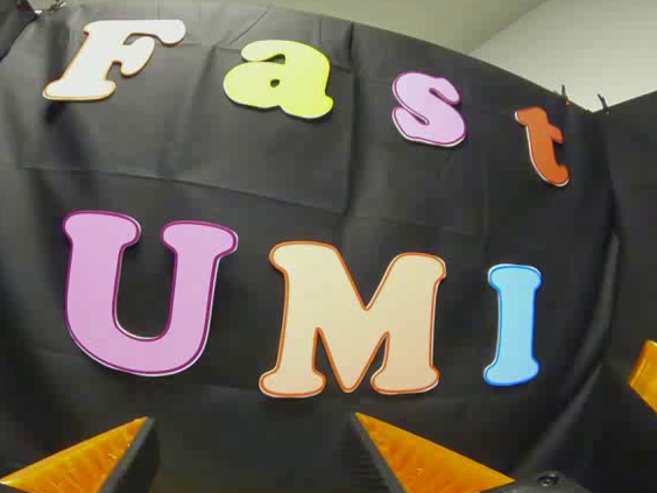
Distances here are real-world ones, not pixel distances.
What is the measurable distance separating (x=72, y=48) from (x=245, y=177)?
668mm

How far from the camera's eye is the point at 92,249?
0.528 meters

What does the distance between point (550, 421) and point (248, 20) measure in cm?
134.0

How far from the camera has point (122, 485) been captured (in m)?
0.079

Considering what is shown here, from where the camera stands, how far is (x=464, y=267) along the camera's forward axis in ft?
2.228

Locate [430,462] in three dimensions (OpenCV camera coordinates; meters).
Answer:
(0.038, 0.081, 0.103)

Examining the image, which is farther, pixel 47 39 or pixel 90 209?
pixel 47 39

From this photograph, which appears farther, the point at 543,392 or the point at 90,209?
the point at 543,392

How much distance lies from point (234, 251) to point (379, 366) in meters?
0.327

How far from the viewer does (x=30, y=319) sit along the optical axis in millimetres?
481

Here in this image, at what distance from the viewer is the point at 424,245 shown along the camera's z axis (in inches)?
26.75

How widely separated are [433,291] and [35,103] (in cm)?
93.7

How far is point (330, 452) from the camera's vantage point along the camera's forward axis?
55.1 cm

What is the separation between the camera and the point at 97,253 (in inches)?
20.83

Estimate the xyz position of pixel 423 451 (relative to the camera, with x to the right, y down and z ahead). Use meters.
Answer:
(0.038, 0.081, 0.112)

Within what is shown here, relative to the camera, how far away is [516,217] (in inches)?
30.04

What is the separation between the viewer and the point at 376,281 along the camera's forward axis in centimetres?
63.2

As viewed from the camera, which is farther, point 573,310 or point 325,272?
point 573,310

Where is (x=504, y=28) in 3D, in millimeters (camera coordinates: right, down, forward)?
(1342, -1713, 1982)

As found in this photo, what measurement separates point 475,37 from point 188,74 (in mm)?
2394

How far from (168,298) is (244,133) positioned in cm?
37.4
